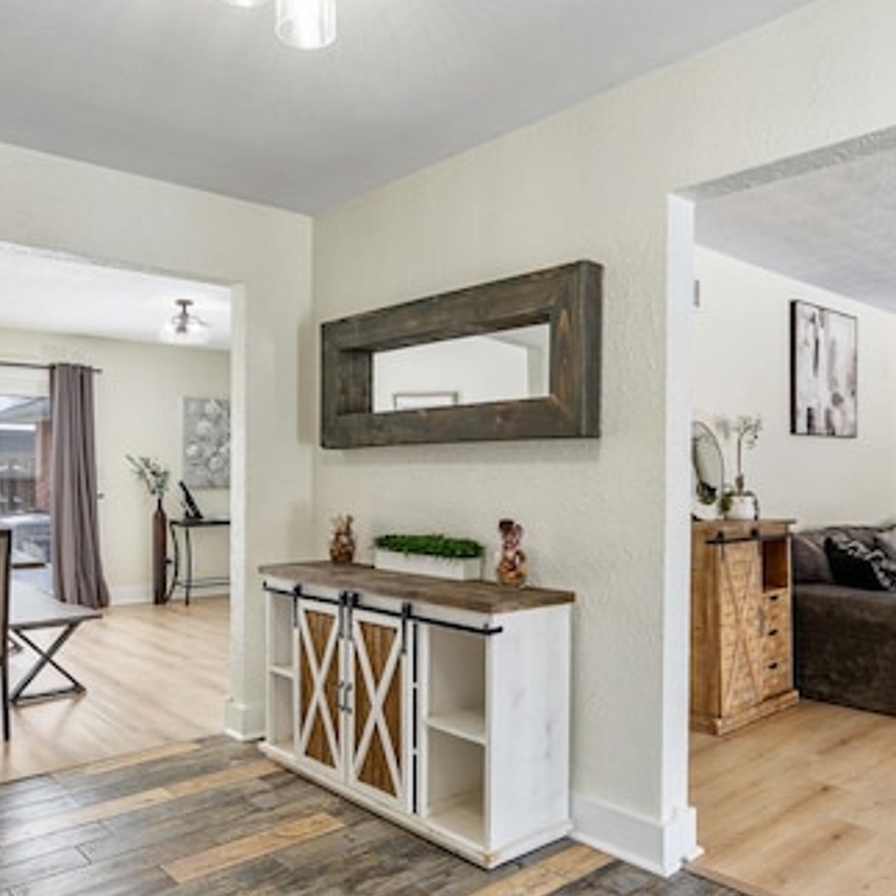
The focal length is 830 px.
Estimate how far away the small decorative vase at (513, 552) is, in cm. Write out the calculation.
Edges: (513, 519), (510, 586)
Real size ≈ 23.2 cm
Size in the image = √((513 − 510)² + (586 − 519)²) = 67 px
Distance = focal length × real size / size in the image = 830 × 23.2 / 67 = 287.4 cm
